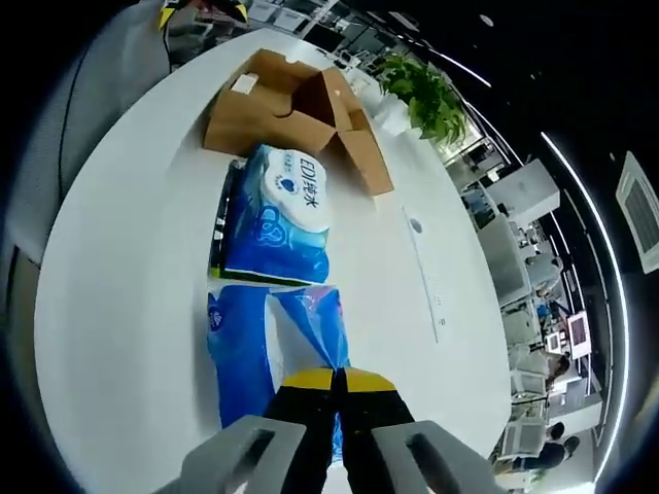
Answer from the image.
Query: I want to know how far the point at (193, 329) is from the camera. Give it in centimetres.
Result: approximately 14.5 centimetres
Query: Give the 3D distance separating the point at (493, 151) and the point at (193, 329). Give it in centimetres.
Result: approximately 670.8 centimetres
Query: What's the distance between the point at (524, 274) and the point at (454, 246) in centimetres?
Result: approximately 50.7 centimetres
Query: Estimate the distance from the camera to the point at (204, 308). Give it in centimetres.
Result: approximately 15.8 centimetres
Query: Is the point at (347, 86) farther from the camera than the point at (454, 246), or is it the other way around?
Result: the point at (454, 246)
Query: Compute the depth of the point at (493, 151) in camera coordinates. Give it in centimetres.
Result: approximately 422.0 centimetres
